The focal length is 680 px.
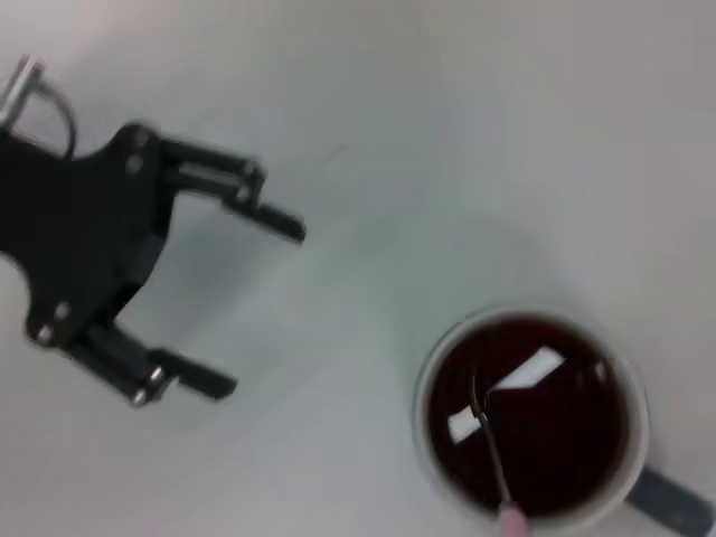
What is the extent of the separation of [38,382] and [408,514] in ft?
0.69

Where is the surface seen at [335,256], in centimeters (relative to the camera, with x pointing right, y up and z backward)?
(-1.6, 0.7, -34.9)

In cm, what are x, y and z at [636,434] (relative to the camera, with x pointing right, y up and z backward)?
(9.4, -5.7, -23.8)

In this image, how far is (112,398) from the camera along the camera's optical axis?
35.8 centimetres

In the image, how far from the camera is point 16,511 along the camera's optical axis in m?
0.36

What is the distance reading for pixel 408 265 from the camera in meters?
0.34

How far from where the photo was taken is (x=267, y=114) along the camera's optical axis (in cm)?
37.1

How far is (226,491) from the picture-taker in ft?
1.11

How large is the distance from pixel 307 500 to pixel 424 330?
100mm

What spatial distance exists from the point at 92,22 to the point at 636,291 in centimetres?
33.7

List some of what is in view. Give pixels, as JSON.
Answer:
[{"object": "cup", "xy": [489, 443]}]

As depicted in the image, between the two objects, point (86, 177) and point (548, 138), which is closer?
point (86, 177)

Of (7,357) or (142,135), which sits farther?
(7,357)

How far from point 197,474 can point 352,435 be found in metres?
0.08

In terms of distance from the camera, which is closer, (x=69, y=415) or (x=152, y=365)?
(x=152, y=365)

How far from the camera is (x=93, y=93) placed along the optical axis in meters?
0.39

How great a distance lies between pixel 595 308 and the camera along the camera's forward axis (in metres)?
0.32

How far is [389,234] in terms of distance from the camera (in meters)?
0.35
